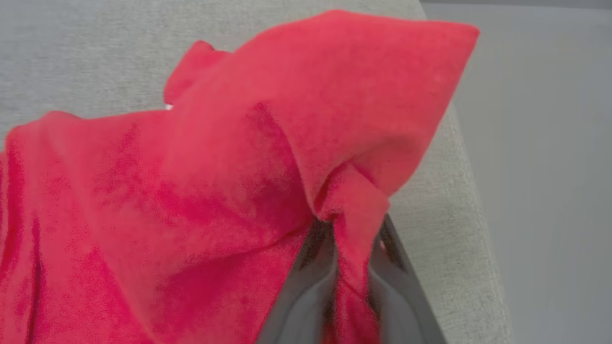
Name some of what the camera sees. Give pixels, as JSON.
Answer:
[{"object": "floor", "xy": [608, 219]}]

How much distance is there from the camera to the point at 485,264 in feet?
0.701

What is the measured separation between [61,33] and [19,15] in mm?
37

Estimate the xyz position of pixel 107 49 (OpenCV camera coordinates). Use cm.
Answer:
(-13.7, -8.5, 25.7)

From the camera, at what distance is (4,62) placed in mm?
246

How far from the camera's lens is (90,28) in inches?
10.36

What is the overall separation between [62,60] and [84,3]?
56 mm

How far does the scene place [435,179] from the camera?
0.231m

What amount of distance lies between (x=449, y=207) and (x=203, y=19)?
227 millimetres

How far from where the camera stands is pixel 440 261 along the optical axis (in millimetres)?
213

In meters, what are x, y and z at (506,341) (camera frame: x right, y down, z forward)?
(0.116, 0.099, 0.198)

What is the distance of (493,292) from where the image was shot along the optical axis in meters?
0.208

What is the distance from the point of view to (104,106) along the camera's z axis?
240 millimetres

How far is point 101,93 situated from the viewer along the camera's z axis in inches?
9.56
